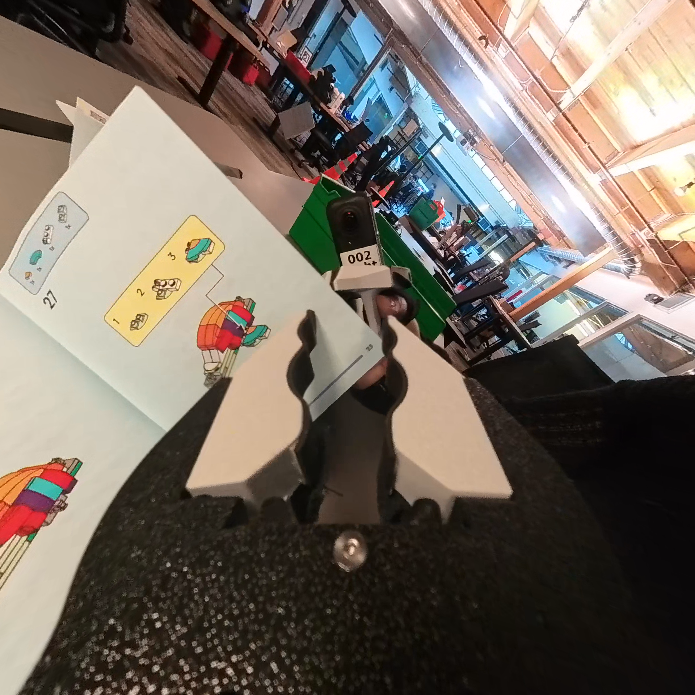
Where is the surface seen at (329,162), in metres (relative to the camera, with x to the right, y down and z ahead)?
(-0.270, -2.786, 4.387)

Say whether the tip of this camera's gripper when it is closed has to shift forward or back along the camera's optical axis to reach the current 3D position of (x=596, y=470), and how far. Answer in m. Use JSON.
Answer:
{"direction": "forward", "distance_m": 0.155}

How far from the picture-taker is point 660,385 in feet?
1.021

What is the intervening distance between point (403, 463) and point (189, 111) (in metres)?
0.652

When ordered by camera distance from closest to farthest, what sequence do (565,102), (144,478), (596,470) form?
1. (144,478)
2. (596,470)
3. (565,102)

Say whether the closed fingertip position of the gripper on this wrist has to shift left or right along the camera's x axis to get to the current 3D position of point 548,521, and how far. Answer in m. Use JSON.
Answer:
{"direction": "right", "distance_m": 0.040}

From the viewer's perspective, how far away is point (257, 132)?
3655mm

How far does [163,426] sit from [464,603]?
16.3cm

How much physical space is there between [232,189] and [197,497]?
0.421 feet

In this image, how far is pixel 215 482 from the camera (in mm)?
64

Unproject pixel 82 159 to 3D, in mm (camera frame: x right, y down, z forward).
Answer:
(-114, -81, 125)

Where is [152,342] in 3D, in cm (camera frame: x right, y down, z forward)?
(-9.6, -0.2, 14.4)

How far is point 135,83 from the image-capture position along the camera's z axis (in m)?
0.408

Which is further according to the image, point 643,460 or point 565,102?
point 565,102

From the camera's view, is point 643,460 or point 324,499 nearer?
point 324,499

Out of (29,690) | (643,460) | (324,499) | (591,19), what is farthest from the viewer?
(591,19)

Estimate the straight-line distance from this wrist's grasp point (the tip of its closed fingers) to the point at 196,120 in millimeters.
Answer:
554

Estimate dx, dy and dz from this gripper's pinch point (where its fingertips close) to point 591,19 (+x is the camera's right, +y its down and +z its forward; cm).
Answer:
(284.2, -381.0, 324.7)

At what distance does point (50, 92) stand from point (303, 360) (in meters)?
0.396

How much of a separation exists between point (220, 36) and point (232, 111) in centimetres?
171.4

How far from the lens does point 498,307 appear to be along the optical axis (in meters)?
4.072

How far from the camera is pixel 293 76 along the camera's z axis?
3563 mm

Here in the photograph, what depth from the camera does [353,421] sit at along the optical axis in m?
0.301

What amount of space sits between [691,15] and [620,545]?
4677 millimetres

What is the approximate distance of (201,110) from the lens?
52.7cm

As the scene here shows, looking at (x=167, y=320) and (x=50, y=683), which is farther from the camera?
(x=167, y=320)

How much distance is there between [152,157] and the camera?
0.127m
